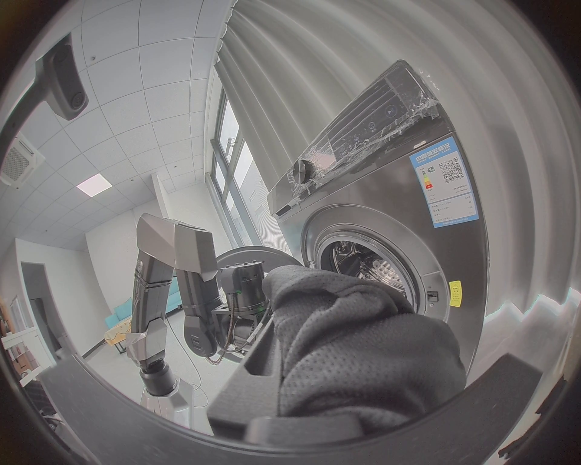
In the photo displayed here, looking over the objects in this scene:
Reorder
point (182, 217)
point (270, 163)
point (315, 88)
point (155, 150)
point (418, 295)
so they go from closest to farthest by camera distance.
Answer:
1. point (418, 295)
2. point (315, 88)
3. point (270, 163)
4. point (155, 150)
5. point (182, 217)

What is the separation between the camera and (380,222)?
26.4 cm

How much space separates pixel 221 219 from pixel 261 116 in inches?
126.16

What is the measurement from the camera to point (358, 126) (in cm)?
21.1

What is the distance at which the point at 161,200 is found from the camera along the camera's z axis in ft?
8.324

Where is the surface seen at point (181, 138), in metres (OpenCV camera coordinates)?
(-1.897, -1.626, 2.133)

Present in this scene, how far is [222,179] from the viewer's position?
317.2cm

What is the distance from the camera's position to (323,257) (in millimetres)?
484

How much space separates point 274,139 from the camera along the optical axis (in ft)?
3.340

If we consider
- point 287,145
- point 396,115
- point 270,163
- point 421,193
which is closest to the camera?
point 396,115

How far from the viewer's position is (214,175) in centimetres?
348.7

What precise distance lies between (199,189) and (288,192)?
407.2 centimetres

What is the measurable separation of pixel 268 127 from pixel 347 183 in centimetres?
101.9

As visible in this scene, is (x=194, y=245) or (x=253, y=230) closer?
(x=194, y=245)

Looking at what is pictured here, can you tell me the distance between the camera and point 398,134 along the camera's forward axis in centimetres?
16.8

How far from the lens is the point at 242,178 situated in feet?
7.955

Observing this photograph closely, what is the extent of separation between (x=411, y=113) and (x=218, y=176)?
383.8 cm

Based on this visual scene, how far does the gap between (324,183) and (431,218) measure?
21.6 cm

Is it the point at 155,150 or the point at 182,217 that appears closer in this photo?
the point at 155,150

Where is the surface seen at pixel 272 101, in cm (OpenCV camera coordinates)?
(-12.7, -87.9, 86.9)

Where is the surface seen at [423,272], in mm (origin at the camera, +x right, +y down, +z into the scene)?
(234, 72, 222)

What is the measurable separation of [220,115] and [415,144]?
2900 mm

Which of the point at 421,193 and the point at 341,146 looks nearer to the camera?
the point at 421,193
